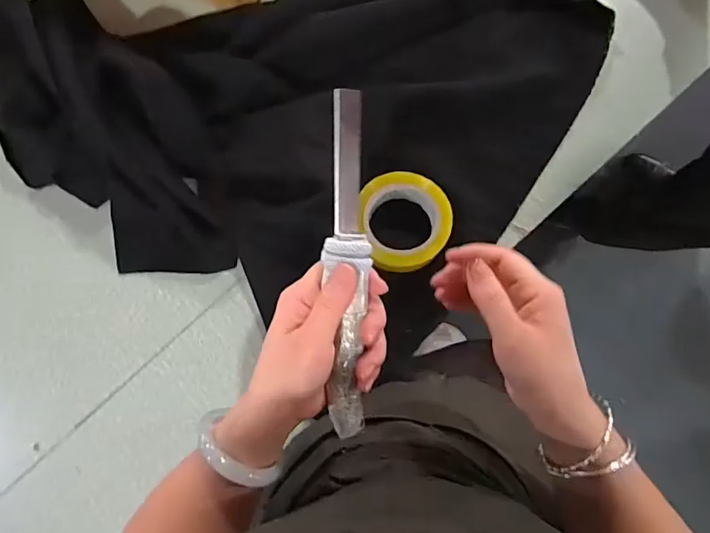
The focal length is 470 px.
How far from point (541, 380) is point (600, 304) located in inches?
63.94

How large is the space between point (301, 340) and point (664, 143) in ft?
5.057

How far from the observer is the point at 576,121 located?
58.1 cm

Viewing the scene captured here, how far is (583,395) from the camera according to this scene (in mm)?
299

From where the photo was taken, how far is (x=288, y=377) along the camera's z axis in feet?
0.945

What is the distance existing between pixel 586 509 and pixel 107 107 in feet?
1.874

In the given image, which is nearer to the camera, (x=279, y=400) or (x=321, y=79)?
(x=279, y=400)

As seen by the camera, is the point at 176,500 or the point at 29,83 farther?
the point at 29,83

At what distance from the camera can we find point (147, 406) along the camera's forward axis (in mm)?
573

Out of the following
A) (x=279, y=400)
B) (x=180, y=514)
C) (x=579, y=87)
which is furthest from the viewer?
(x=579, y=87)

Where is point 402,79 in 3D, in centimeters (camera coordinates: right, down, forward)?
(5.8, -22.8, 57.8)

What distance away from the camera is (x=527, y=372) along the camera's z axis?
29.8 cm

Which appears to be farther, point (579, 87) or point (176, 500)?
point (579, 87)

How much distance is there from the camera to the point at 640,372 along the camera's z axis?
1665 mm

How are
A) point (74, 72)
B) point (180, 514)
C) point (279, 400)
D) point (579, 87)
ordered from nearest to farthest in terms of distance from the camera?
1. point (279, 400)
2. point (180, 514)
3. point (74, 72)
4. point (579, 87)

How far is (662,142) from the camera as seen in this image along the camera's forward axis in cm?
142.6

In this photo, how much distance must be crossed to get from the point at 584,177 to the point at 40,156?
657mm

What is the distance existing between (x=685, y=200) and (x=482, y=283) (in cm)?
95.4

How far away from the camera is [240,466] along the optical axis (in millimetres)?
326

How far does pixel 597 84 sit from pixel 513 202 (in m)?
0.184

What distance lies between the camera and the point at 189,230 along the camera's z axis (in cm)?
56.1

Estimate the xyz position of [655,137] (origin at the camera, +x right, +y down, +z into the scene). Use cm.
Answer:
(91.0, -39.0, 143.8)

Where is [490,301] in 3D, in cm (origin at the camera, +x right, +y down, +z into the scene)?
(8.7, 2.2, 30.3)
